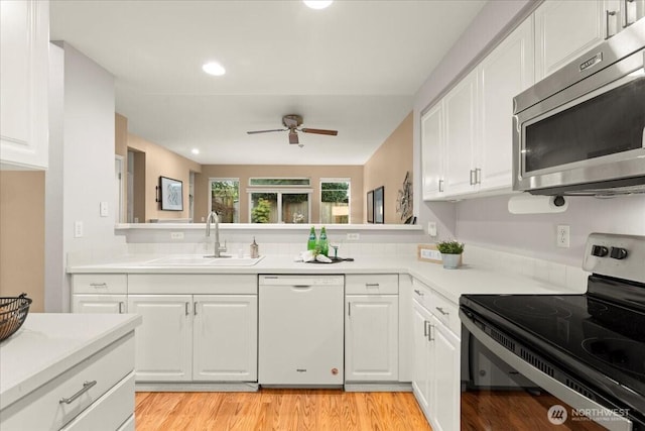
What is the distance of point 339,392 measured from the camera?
229cm

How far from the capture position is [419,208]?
114 inches

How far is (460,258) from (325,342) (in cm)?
104

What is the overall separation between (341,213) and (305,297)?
19.4ft

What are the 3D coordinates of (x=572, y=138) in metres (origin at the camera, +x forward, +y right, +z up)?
(1.03, 0.76, 0.23)

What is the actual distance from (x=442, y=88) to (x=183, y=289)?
2223 mm

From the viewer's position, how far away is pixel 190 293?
2.24 m

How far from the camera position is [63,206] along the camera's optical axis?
2.17 m

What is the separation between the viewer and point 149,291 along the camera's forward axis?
2.23 meters

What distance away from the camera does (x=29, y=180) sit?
7.01ft

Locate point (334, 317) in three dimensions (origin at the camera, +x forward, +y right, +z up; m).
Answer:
(2.26, 0.08, -0.68)

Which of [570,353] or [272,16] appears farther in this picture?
[272,16]

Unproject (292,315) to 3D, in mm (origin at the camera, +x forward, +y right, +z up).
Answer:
(2252, -198, -663)

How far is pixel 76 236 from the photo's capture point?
2.28 meters

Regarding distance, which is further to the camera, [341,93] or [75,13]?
[341,93]

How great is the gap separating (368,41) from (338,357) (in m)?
2.06

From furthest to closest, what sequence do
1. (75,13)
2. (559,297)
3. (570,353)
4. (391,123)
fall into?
(391,123) > (75,13) > (559,297) > (570,353)

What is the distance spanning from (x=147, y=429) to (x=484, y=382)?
183 cm

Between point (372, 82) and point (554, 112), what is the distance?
185cm

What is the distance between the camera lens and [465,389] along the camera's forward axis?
1.27m

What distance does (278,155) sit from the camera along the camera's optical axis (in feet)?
22.3

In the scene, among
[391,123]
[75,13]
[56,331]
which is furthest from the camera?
[391,123]

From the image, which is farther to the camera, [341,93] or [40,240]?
[341,93]
